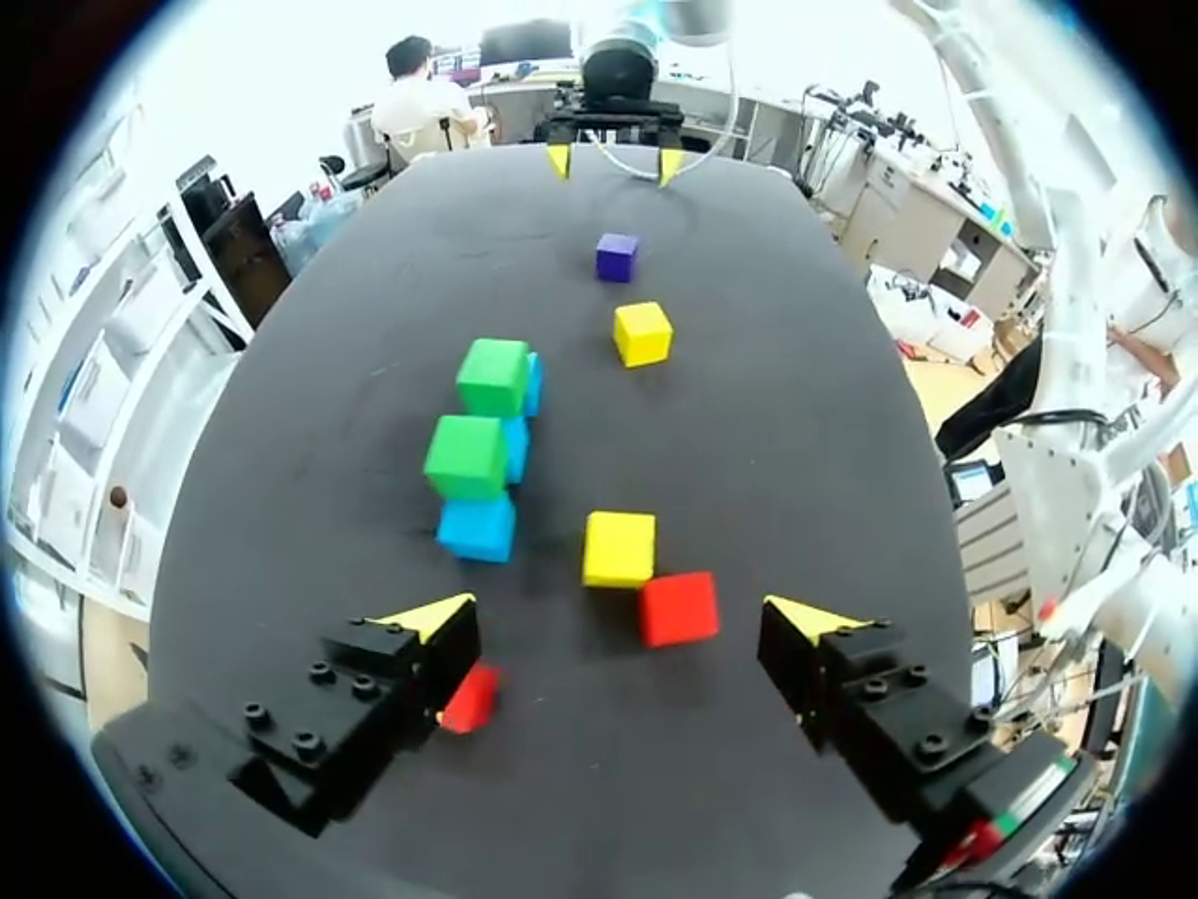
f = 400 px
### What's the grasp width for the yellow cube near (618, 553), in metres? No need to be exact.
Something like 0.03 m.

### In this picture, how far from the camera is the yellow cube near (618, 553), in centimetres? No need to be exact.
Approximately 18 cm.

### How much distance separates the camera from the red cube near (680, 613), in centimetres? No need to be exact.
Around 17 cm.

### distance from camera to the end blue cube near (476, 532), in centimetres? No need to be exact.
Estimated at 18 cm.

